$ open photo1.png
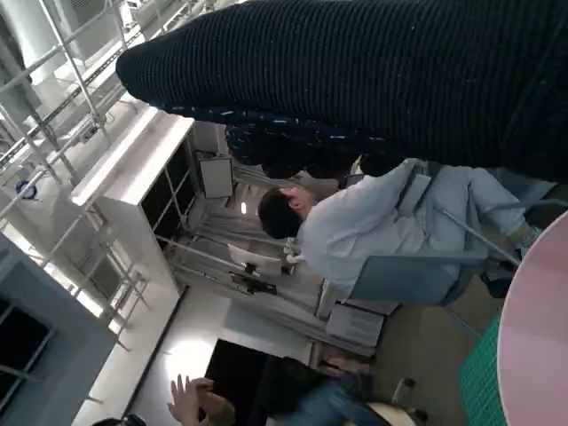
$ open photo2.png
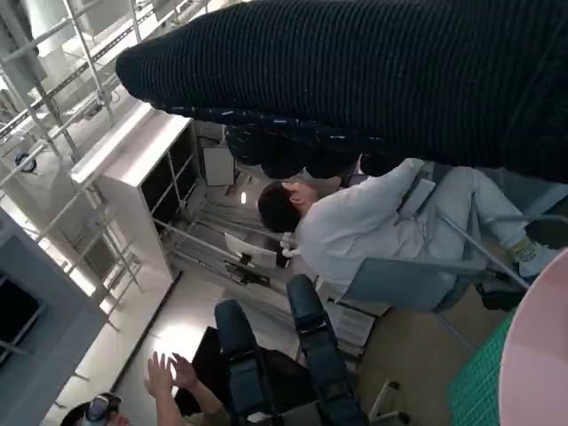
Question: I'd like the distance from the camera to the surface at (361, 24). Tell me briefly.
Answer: The camera is separated from the surface at (361, 24) by 6cm.

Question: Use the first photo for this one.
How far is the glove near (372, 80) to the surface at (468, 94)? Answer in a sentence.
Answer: The vector from the glove near (372, 80) to the surface at (468, 94) has a length of 2cm.

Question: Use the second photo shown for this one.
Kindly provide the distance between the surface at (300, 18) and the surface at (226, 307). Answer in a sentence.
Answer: The distance from the surface at (300, 18) to the surface at (226, 307) is 12cm.

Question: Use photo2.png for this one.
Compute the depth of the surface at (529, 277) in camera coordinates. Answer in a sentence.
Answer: The surface at (529, 277) has a depth from the camera of 110cm.

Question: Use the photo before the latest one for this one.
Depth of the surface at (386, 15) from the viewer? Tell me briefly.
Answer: The surface at (386, 15) is at a depth of 7cm.

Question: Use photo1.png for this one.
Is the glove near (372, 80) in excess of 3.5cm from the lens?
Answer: Yes

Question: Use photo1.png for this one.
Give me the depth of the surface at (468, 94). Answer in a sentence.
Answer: The surface at (468, 94) has a depth from the camera of 7cm.

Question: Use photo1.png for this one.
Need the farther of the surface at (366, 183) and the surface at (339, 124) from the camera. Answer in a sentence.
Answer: For the surface at (366, 183) versus the surface at (339, 124), the deeper object is the surface at (366, 183).

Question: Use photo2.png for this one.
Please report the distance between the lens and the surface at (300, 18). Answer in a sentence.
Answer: From where the picture was taken, the surface at (300, 18) is about 7cm away.

